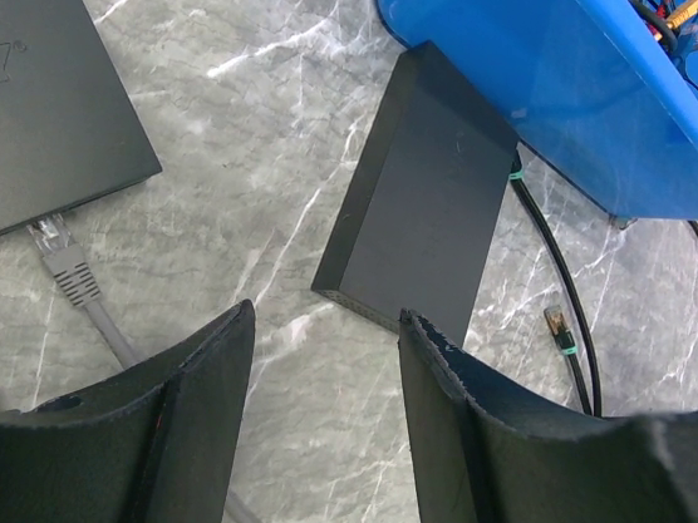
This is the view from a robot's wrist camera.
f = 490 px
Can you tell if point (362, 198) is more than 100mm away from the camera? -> yes
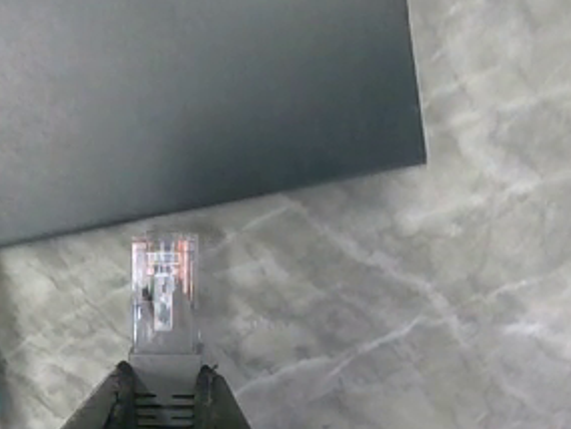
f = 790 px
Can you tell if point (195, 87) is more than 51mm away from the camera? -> yes
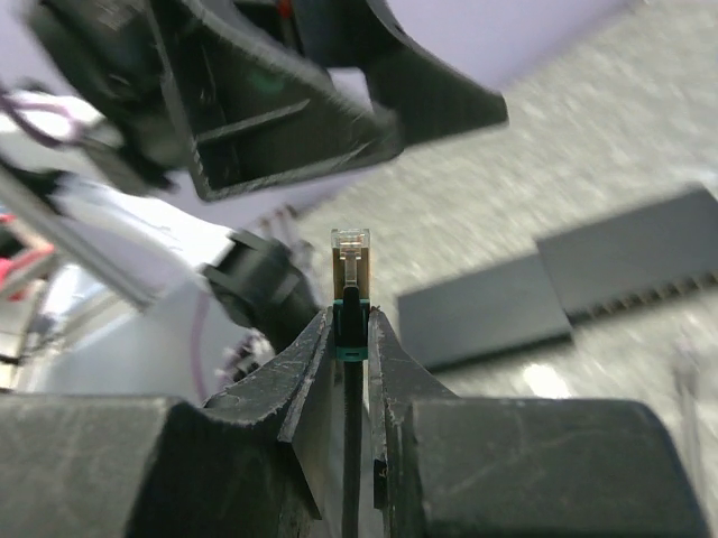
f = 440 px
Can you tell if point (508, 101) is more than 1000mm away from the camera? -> no
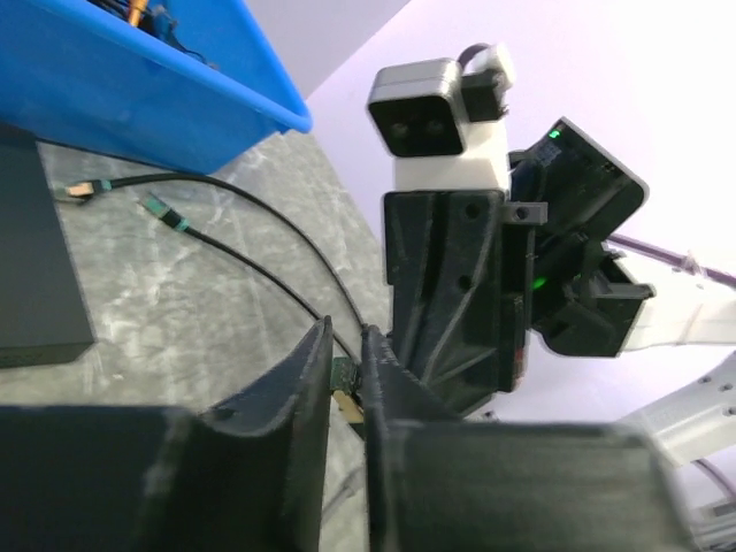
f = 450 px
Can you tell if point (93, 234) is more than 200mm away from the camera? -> yes
